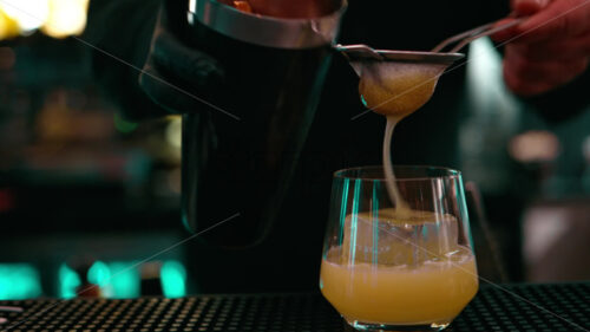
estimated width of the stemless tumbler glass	9.0 cm
